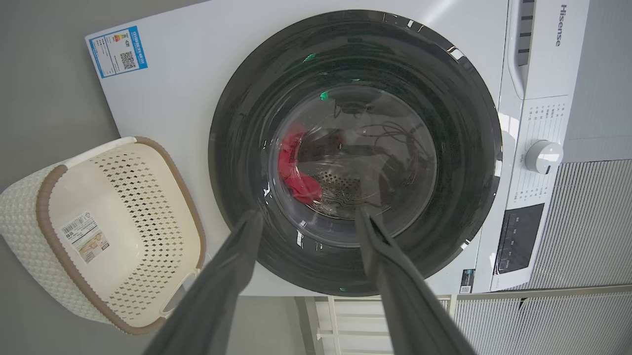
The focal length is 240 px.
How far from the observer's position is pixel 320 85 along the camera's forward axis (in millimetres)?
364

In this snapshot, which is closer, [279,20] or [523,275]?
[279,20]

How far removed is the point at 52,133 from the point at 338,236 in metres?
0.49

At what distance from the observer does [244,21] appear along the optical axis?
346mm

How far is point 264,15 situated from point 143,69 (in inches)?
8.91

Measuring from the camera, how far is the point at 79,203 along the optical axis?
0.38 m

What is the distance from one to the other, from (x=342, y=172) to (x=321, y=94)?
0.16 metres

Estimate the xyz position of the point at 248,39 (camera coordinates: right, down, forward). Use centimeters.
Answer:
(-9.8, -19.4, 35.7)

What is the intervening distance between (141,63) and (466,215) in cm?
57.7

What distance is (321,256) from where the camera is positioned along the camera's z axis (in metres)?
0.44

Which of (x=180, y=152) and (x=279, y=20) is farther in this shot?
(x=180, y=152)

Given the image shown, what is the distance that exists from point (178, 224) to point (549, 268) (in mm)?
1668

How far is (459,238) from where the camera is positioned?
1.239 ft

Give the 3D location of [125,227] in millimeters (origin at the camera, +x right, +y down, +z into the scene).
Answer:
(-363, 110, 455)

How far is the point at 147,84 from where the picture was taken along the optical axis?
40.3cm

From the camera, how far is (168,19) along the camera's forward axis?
1.187 ft

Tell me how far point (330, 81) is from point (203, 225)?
1.220 feet

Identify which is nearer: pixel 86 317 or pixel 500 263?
pixel 86 317

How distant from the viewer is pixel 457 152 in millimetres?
352

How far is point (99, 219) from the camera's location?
408mm

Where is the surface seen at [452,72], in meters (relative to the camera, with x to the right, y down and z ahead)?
(0.180, -0.128, 0.310)
